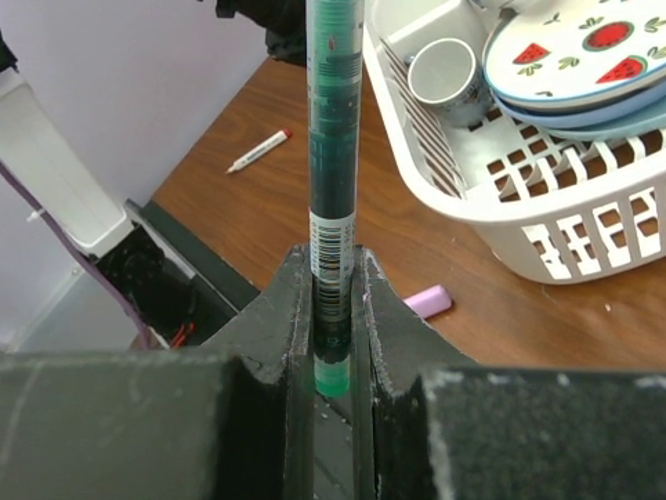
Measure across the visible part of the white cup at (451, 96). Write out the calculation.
Physical size: about 9.0 cm
Edge pixels: (432, 43), (462, 126)
Size in the image = sqrt((462 - 432)^2 + (126 - 43)^2) = 88 px
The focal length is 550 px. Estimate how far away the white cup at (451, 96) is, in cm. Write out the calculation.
Depth = focal length * physical size / size in the image = 550 * 9.0 / 88 = 56.2 cm
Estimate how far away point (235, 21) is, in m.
0.891
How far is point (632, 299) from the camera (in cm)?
41.2
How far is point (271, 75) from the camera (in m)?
0.871
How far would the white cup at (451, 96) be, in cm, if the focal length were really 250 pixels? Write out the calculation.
Depth = focal length * physical size / size in the image = 250 * 9.0 / 88 = 25.6 cm
